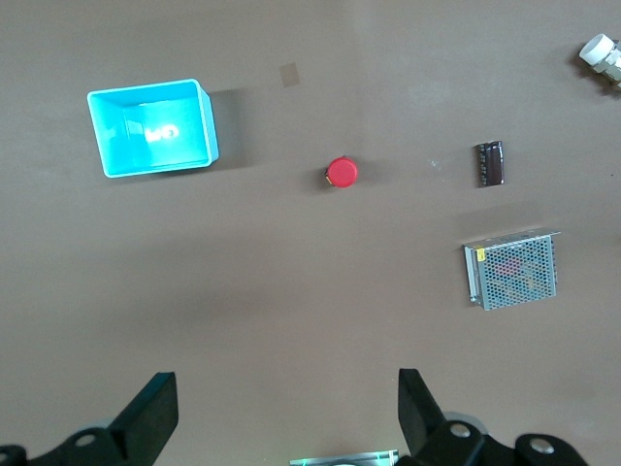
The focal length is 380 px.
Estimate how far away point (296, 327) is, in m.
0.61
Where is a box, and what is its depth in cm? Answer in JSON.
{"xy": [151, 127], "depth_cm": 54.7}
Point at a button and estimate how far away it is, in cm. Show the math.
Pixel: (342, 173)
Edge pixels: (325, 172), (357, 172)
Apparent span = 357 - 325 = 32 px
Actual span ≈ 4.2 cm
Distance = focal length · actual span / apparent span = 380 · 4.2 / 32 = 49.9 cm
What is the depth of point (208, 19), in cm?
51.8
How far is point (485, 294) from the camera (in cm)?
56.8
